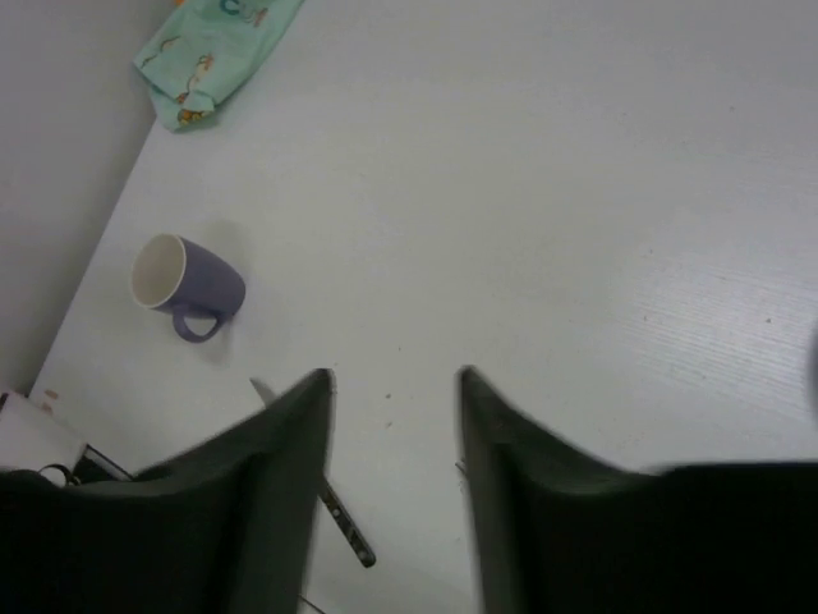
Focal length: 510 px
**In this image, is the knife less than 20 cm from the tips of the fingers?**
no

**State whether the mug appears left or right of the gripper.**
left

